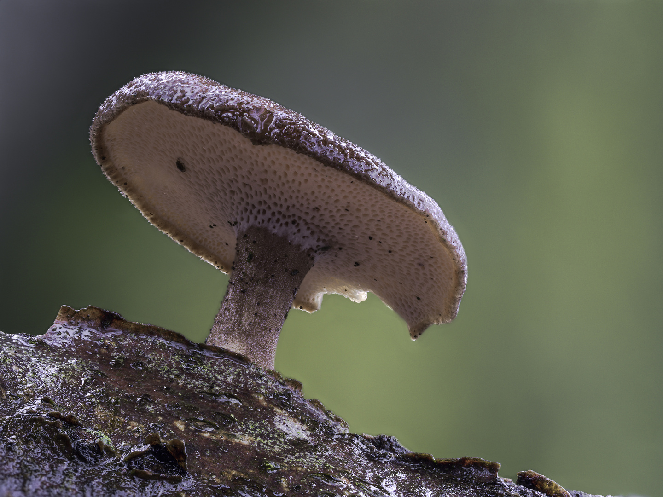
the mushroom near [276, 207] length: 3.8 cm.
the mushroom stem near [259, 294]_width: 0.6 cm.
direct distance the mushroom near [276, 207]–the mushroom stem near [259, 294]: 0.8 cm.
